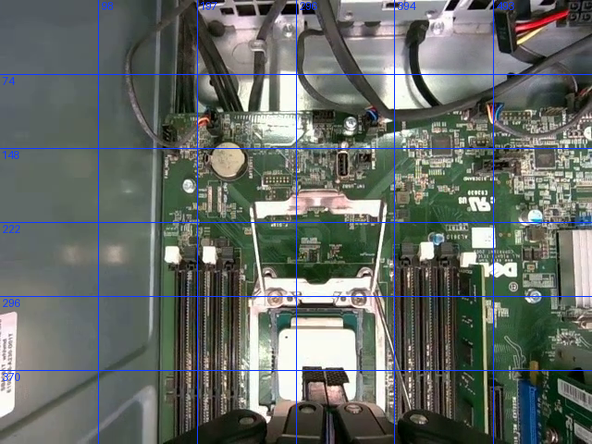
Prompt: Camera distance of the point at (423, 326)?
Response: 20.2 centimetres

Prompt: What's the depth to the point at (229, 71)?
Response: 23.6 centimetres

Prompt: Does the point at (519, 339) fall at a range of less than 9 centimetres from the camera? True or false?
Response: False

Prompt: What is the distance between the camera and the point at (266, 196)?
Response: 21.3 centimetres

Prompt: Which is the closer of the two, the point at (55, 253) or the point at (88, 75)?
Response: The point at (55, 253)

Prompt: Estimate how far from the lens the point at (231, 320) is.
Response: 20.7 centimetres

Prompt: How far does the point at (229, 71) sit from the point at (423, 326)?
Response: 19.6 centimetres

